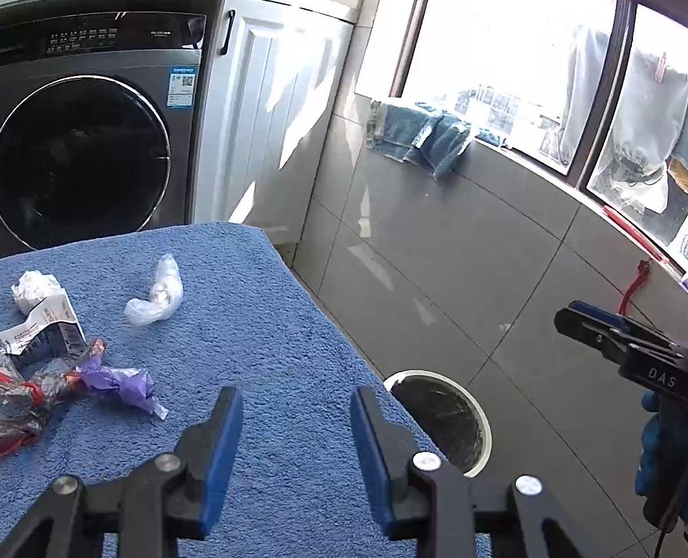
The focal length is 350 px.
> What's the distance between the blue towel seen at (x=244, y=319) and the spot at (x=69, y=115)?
67.0 centimetres.
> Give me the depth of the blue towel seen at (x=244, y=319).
36.5 centimetres.
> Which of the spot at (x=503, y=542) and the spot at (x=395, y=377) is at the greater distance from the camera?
The spot at (x=395, y=377).
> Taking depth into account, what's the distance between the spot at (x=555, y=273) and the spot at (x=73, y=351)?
74.4 centimetres.
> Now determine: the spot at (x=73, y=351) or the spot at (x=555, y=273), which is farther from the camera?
The spot at (x=555, y=273).
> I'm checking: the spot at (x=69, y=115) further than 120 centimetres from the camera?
Nope.
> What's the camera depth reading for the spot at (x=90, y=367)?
21.9 centimetres.
